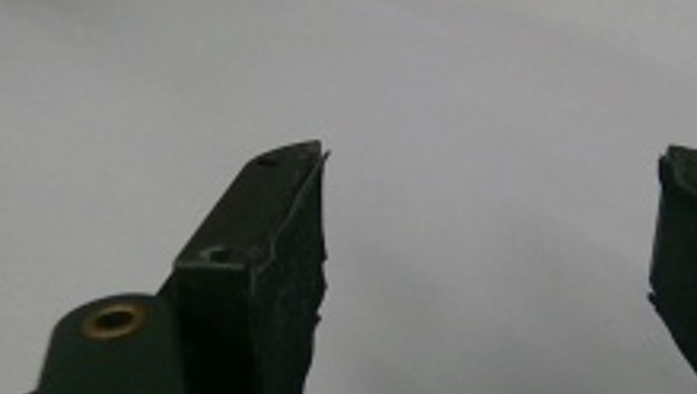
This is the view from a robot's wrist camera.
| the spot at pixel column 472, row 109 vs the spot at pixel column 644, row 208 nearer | The spot at pixel column 644, row 208 |
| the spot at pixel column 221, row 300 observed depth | 7.2cm |
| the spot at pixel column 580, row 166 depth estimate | 18.3cm |
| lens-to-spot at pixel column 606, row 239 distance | 16.7cm |
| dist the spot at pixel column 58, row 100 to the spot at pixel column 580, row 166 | 15.6cm |
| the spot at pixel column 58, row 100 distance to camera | 21.8cm |
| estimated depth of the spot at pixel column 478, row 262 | 16.7cm |
